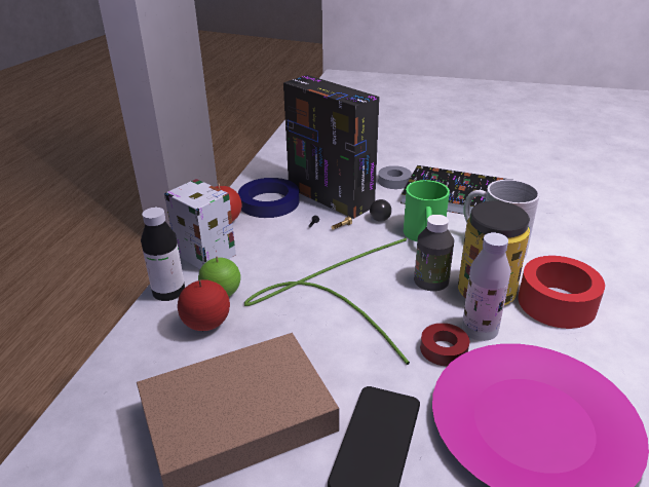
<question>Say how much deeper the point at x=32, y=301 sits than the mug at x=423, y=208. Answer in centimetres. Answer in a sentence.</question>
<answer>The point at x=32, y=301 sits deeper in the scene than the mug at x=423, y=208, by 95.6 cm.</answer>
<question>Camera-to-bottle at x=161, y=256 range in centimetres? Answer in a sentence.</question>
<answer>From where the picture was taken, the bottle at x=161, y=256 is about 83.6 cm away.</answer>
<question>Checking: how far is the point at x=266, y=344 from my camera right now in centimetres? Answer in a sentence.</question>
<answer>In this image, the depth of the point at x=266, y=344 is roughly 74.0 cm.</answer>
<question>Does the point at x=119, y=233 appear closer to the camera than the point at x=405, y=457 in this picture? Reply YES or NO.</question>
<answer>NO</answer>
